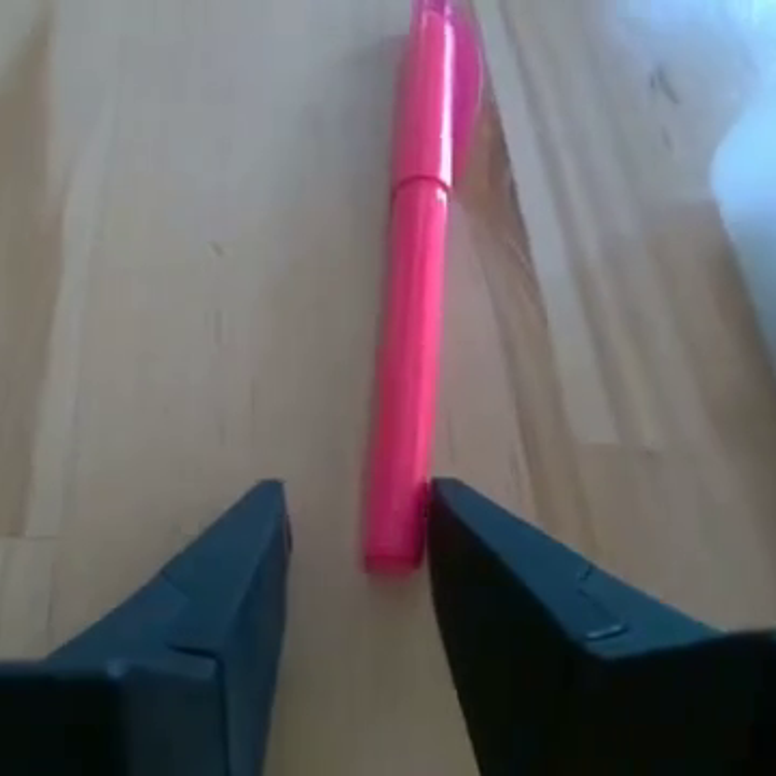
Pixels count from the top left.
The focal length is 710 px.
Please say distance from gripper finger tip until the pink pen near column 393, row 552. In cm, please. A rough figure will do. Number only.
2

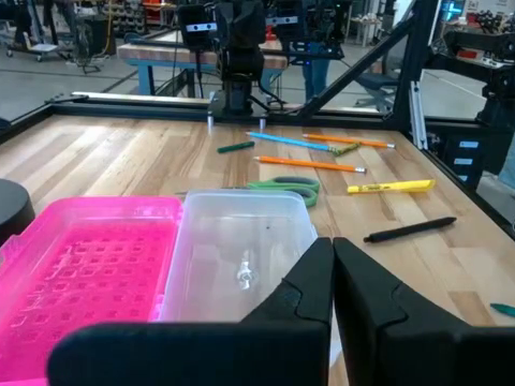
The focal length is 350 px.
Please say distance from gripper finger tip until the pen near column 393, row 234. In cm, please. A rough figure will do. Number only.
32

